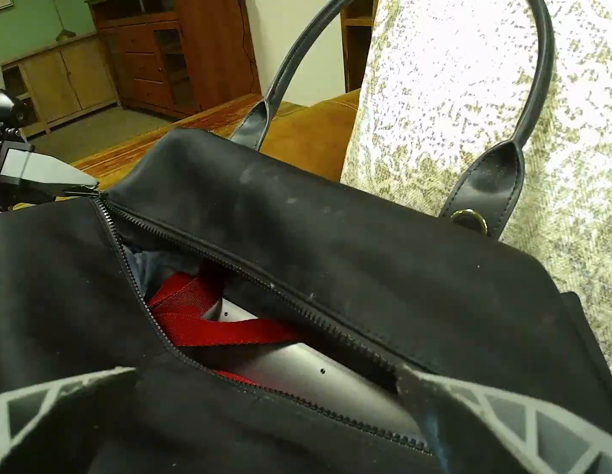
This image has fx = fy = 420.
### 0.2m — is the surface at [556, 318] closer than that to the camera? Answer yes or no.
yes

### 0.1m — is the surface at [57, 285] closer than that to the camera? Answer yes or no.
no

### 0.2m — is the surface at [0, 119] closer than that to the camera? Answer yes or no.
no

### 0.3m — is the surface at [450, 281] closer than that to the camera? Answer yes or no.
yes

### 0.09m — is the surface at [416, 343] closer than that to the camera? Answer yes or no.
no

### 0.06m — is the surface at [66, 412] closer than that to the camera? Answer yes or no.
no

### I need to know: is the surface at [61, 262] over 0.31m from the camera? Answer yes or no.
no

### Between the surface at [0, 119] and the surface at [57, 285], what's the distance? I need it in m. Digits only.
0.259

